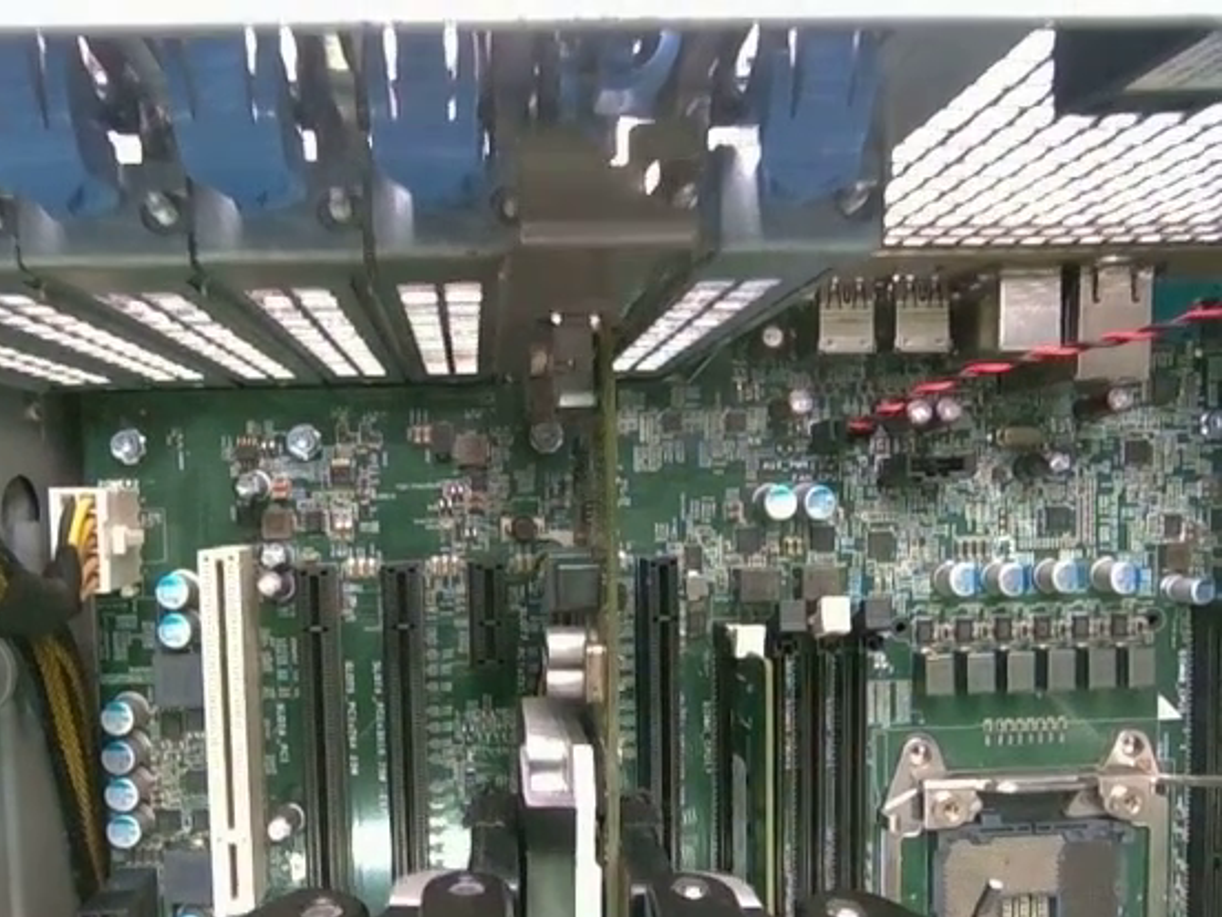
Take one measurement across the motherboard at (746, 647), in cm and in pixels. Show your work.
Physical size ≈ 27.8 cm
Edge pixels: (98, 606), (1194, 676)
Size in the image = √((1194 - 98)² + (676 - 606)²) = 1098 px
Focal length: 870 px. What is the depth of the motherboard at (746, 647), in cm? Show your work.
Distance = focal length × physical size / size in the image = 870 × 27.8 / 1098 = 22.0 cm
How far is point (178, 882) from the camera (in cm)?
21.1
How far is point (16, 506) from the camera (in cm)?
19.4
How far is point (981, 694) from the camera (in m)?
0.220
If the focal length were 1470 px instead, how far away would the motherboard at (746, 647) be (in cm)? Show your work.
Distance = focal length × physical size / size in the image = 1470 × 27.8 / 1098 = 37.2 cm
